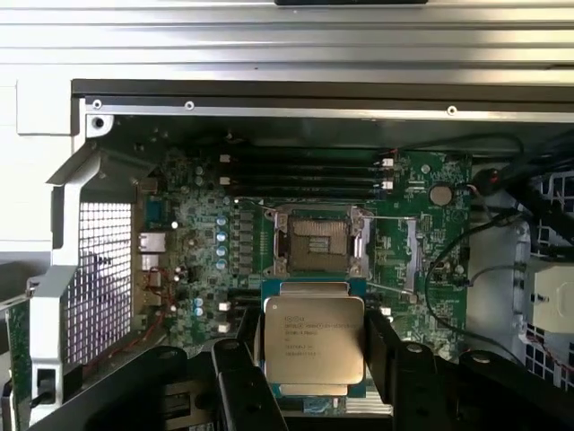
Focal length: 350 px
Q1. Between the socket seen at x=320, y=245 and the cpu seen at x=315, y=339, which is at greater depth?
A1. the socket

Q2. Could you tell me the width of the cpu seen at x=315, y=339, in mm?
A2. 37 millimeters

